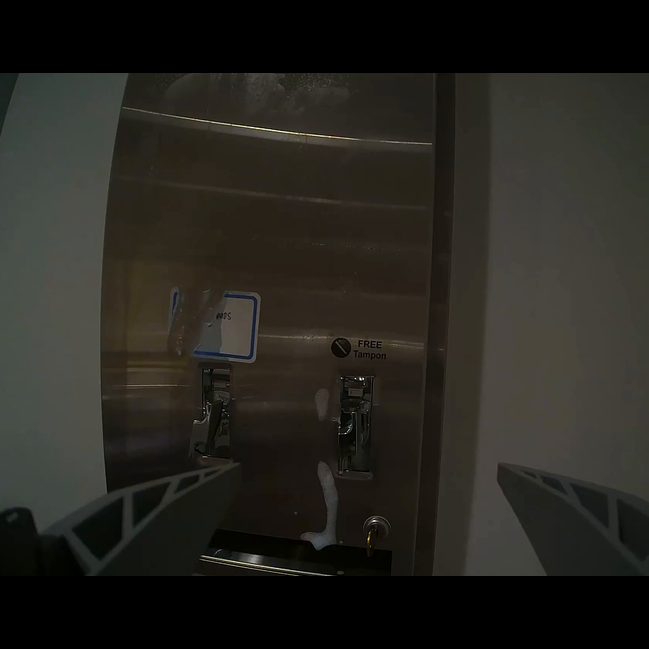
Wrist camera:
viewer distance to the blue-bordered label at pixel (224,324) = 328 mm
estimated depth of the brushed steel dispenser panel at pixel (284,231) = 319 mm
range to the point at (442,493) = 331 mm
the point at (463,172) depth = 343 mm
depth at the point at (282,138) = 322 mm
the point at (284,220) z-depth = 319 mm
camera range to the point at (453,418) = 333 mm
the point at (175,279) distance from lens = 340 mm
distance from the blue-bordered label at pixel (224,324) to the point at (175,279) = 62 mm
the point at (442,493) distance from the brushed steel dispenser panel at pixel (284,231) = 281 mm
